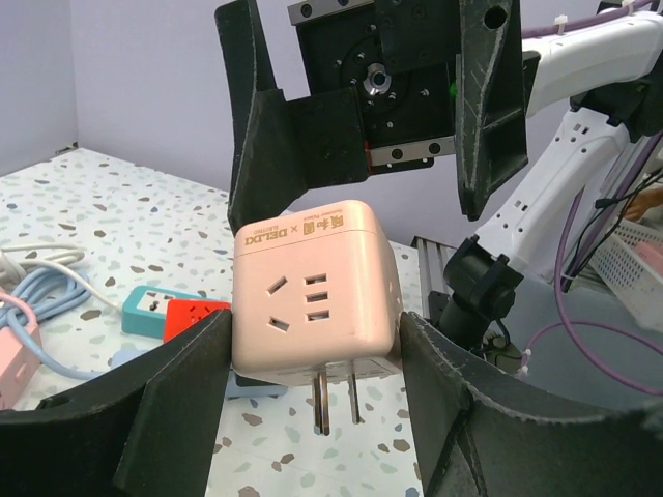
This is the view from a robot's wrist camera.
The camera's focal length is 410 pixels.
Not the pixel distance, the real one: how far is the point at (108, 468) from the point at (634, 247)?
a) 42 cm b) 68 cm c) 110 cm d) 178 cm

c)

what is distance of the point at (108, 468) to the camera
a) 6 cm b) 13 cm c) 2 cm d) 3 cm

a)

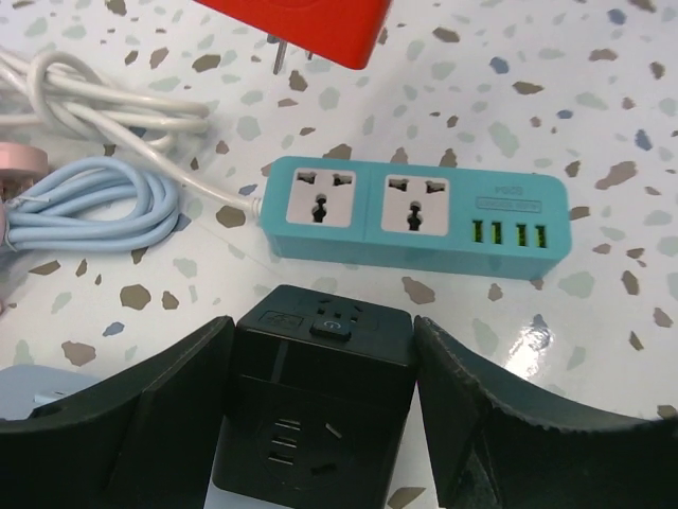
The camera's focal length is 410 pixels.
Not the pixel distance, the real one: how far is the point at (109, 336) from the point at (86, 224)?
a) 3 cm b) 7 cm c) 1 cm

b)

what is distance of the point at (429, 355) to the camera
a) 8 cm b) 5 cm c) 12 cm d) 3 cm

c)

